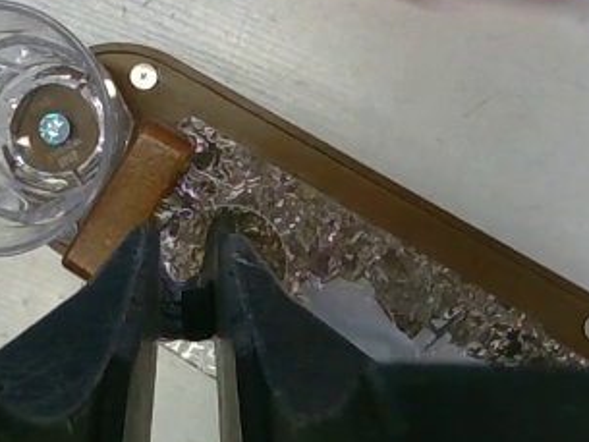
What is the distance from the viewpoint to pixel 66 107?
0.314m

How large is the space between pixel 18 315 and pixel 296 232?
0.168 meters

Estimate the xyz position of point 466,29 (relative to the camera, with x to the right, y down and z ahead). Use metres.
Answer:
(0.078, -0.088, 0.352)

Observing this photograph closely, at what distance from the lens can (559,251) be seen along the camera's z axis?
36.7 centimetres

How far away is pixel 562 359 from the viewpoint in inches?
10.82

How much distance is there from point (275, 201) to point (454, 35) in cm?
14.4

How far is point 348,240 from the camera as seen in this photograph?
266mm

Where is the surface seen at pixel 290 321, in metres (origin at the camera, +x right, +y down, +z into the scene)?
(-0.001, 0.013, 0.099)

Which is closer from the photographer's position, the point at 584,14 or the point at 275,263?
the point at 275,263

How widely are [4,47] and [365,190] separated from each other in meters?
0.161

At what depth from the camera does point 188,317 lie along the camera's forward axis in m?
0.139

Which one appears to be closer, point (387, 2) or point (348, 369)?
point (348, 369)

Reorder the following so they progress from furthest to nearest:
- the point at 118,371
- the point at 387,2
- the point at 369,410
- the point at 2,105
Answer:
the point at 387,2 → the point at 2,105 → the point at 118,371 → the point at 369,410

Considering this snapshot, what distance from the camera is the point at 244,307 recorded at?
10.3 centimetres

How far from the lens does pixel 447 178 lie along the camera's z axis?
35.9cm

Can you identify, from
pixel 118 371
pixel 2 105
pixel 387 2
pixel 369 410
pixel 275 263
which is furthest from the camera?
pixel 387 2

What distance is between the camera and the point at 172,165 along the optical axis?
0.249 meters

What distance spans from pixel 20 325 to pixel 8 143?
0.094 meters

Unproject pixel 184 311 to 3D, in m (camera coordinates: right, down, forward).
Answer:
(-0.020, 0.016, 0.140)

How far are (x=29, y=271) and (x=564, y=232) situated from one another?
0.250m

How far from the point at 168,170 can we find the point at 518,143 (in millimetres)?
182

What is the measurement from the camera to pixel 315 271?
267 mm

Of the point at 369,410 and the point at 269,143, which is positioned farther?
the point at 269,143
